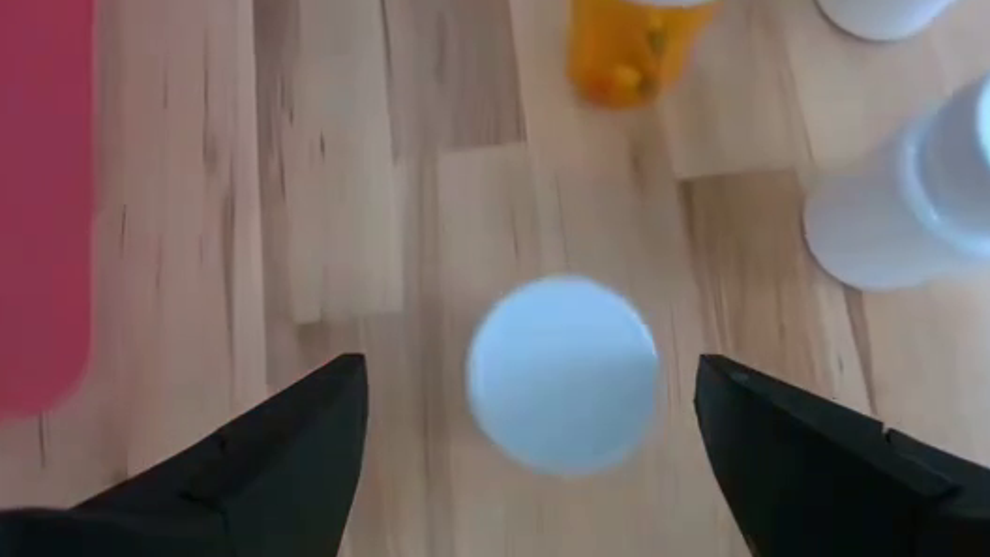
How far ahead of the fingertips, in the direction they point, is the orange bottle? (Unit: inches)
2.3
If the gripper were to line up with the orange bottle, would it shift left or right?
right
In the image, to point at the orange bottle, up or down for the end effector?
up
